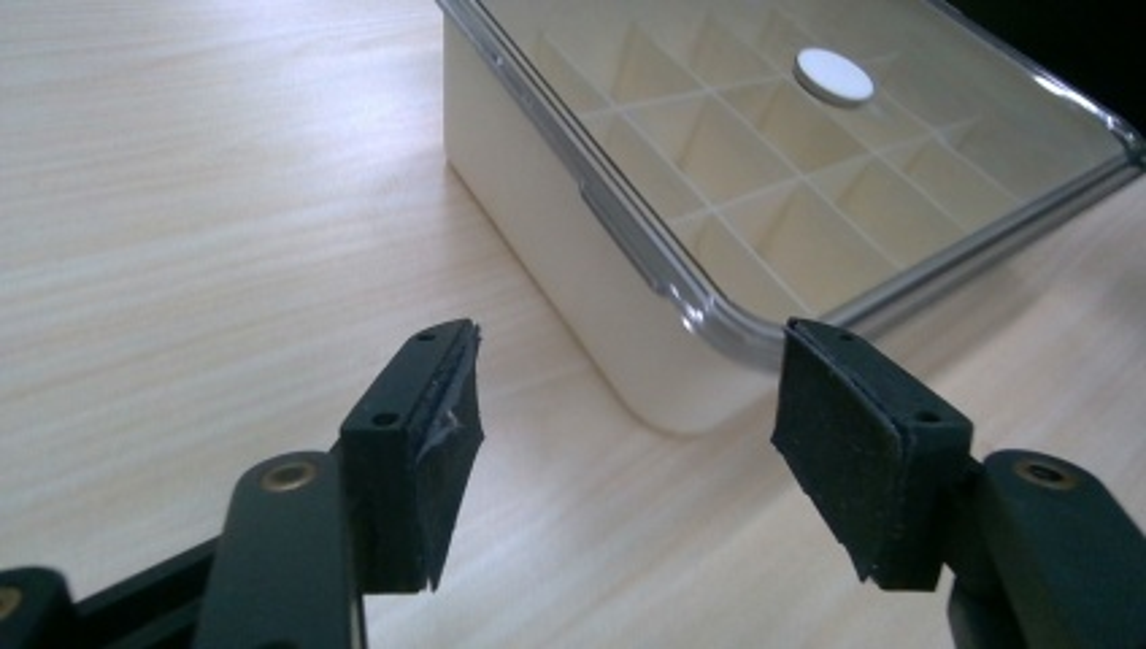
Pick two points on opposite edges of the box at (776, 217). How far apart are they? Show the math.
Physical size ≈ 23.5 cm
Opposite edges: (493, 217), (1063, 217)
Size in the image = 1063 − 493 = 570 px
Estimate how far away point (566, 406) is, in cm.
21.7
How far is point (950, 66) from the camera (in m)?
0.331
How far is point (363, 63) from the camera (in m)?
0.306
